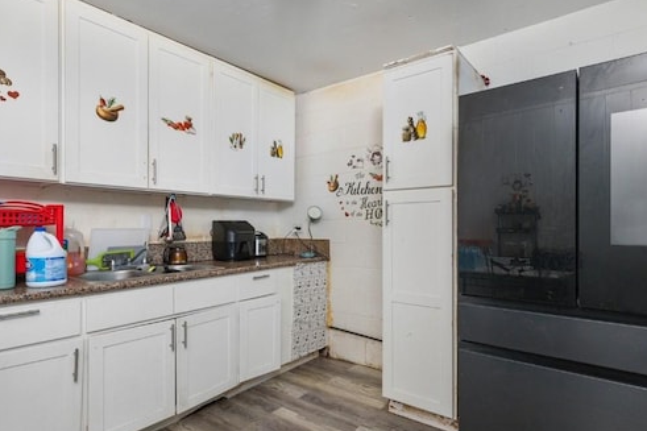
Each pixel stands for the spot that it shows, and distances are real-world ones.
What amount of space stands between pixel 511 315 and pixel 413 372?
0.86 meters

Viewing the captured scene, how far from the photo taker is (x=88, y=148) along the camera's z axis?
201cm

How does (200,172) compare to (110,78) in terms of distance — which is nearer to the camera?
(110,78)

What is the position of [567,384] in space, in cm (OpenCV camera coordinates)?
(90, 63, 133)

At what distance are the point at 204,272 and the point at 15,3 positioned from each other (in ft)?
5.31

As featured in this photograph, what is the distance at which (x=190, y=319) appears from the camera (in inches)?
82.9

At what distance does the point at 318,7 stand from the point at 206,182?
134cm

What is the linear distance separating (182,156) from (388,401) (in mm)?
2108

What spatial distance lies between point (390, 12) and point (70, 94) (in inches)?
71.5

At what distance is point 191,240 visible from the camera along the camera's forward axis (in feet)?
9.23

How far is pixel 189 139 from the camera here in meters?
2.48

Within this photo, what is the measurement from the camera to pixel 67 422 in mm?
1624

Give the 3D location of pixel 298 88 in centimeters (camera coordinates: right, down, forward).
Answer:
(-23, -114, 331)

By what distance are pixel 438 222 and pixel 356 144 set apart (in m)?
1.23

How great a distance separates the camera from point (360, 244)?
3.01 m

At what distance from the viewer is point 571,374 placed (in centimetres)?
133

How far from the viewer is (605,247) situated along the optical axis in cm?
131

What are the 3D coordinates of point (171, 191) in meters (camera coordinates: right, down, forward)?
(-1.00, -0.15, 2.40)

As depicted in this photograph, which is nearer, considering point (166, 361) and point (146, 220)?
point (166, 361)

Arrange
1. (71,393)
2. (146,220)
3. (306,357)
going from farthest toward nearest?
(306,357) > (146,220) > (71,393)

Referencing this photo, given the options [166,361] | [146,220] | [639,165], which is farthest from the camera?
[146,220]

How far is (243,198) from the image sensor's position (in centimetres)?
301

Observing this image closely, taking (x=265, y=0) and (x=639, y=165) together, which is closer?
(x=639, y=165)
